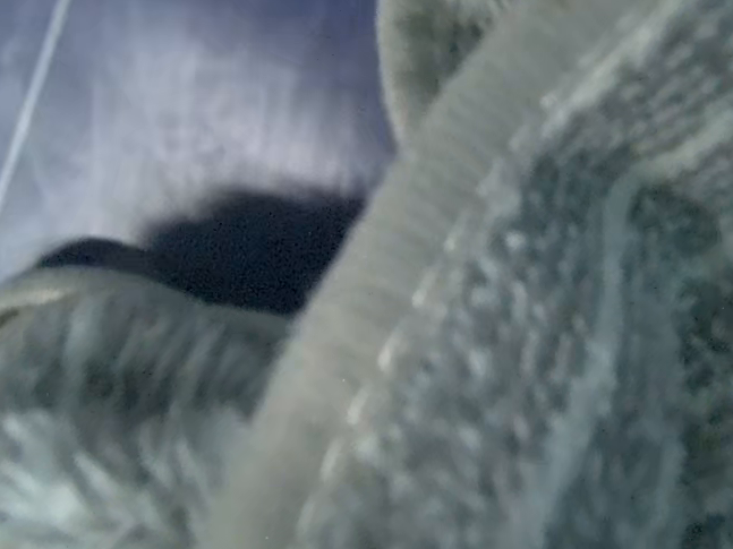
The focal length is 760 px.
1. What is the depth value of the spot at (x=172, y=5)?
0.094 m
2. What's the z-distance of the spot at (x=128, y=123) from the camera?
0.102 m
3. Let me know whether the spot at (x=347, y=84) is farther from the camera than 0.2 m.
no
4. Distance of the spot at (x=172, y=5) relative to the spot at (x=390, y=14)?
0.030 m
5. Tell me how far into the scene the spot at (x=390, y=14) sits, measured from the camera.
0.082 m
6. Say how far the spot at (x=347, y=84) is from the spot at (x=128, y=123).
0.031 m
